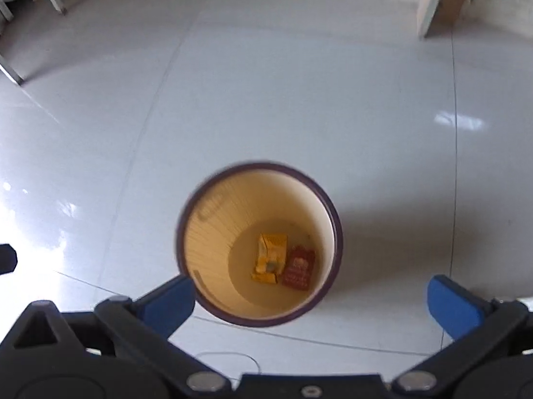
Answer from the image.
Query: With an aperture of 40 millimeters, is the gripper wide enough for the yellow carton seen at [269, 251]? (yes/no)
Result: no
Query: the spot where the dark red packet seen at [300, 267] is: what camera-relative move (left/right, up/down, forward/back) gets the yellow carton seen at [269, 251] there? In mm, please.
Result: right by 61, down by 29, back by 11
